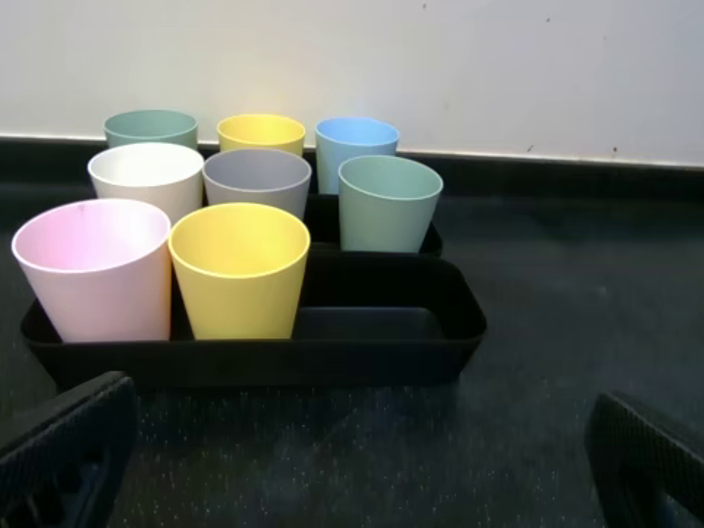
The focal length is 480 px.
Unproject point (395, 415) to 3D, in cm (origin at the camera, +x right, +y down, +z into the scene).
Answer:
(2.5, 8.7, 27.4)

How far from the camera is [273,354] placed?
0.263 meters

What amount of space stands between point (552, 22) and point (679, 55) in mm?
145

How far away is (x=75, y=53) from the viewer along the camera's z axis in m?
0.407

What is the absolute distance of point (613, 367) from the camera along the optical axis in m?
0.328

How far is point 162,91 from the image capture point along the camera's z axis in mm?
430

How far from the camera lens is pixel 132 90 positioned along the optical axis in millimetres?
428

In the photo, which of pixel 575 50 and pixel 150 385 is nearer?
pixel 150 385

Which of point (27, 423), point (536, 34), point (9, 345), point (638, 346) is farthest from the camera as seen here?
point (536, 34)

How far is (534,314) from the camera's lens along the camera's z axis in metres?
0.369

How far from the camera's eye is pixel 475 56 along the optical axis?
45.3cm

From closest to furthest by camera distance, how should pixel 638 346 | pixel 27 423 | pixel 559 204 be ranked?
pixel 27 423, pixel 638 346, pixel 559 204

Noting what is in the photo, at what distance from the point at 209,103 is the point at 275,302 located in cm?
27.7

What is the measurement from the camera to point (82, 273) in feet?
0.697

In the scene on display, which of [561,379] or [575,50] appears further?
[575,50]

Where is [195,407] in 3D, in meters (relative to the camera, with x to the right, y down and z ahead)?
(-0.088, 0.081, 0.265)

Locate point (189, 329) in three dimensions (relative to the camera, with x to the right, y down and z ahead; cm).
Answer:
(-10.3, 4.1, 29.8)

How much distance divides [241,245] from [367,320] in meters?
0.107

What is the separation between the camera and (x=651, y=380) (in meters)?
0.321

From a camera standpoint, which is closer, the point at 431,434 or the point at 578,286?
the point at 431,434

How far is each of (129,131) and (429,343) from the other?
12.16 inches

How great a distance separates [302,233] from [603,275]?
0.302 meters

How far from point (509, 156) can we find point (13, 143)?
0.498 m
